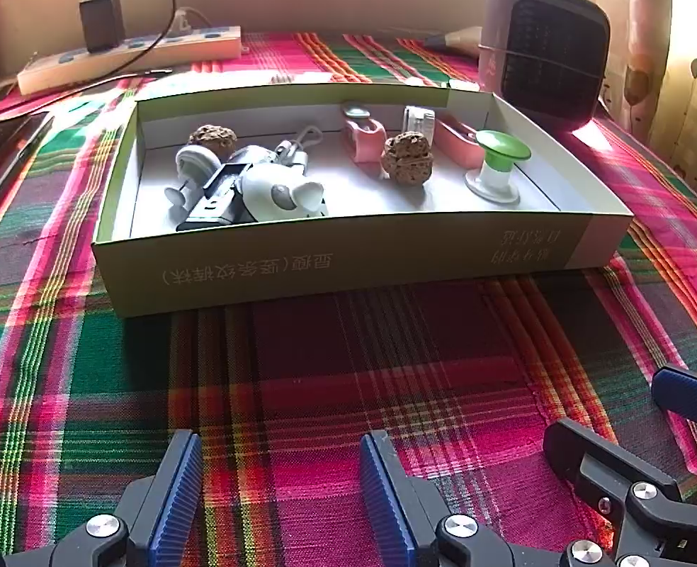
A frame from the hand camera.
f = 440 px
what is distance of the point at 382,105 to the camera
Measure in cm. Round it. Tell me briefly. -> The point at 382,105 has a depth from the camera of 27 cm.
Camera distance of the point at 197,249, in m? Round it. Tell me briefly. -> Seen from the camera, the point at 197,249 lies at a depth of 0.14 m.
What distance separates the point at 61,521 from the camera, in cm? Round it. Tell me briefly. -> The depth of the point at 61,521 is 9 cm.
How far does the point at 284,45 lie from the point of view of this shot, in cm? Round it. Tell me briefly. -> Measured from the camera, the point at 284,45 is 47 cm away.
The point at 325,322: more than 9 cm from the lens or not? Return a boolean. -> true
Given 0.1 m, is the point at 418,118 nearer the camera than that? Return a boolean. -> false
